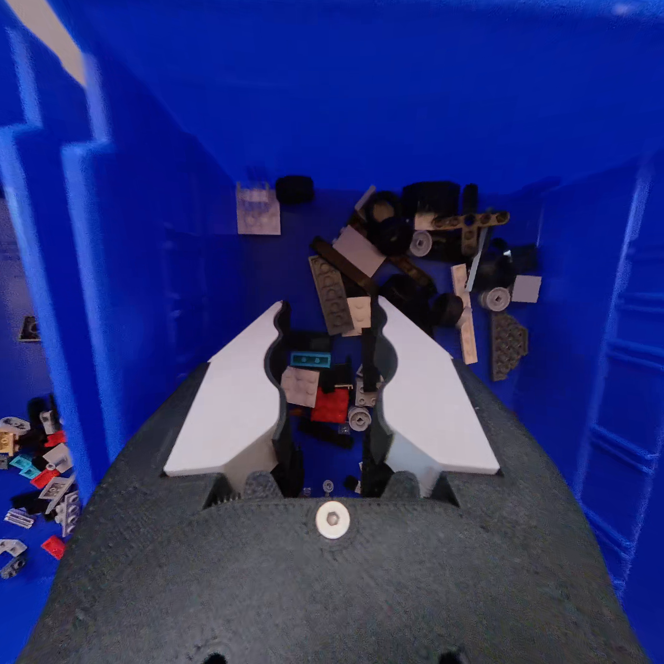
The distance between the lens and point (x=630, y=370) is 13 centimetres.
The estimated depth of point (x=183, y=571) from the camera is 4 centimetres.
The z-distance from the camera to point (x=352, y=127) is 11 centimetres.
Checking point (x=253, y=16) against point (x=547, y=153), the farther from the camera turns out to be point (x=547, y=153).
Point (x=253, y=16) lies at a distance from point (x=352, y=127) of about 5 centimetres.
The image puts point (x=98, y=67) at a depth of 7 centimetres.
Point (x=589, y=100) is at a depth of 9 centimetres.
